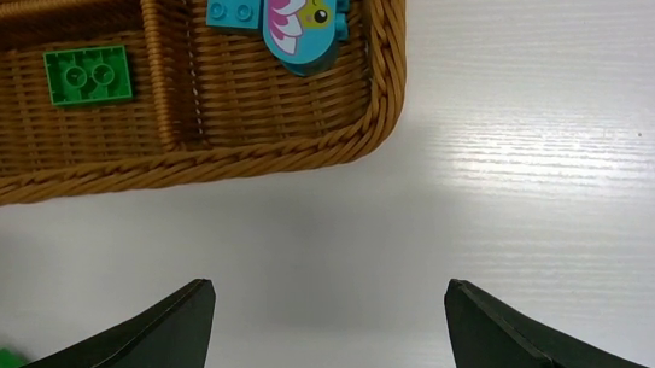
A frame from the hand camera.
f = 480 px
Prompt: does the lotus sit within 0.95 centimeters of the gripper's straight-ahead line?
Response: no

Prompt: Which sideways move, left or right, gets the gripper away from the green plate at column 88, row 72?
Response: right

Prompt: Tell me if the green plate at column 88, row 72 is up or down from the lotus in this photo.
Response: down

